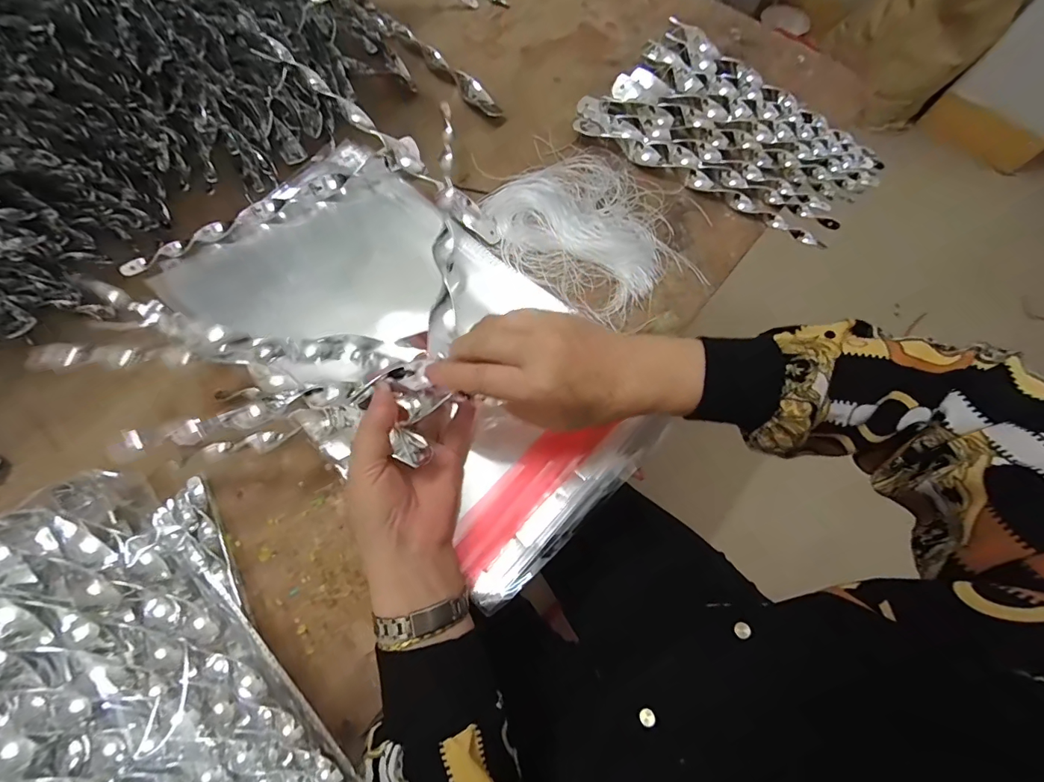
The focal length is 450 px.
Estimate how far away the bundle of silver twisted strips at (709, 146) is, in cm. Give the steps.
Opposite edges: (620, 74), (852, 200)
Physical size ~ 29.3 cm
Size in the image = sqrt((852 - 620)**2 + (200 - 74)**2) = 264 px
Depth = focal length * physical size / size in the image = 450 * 29.3 / 264 = 49.9 cm
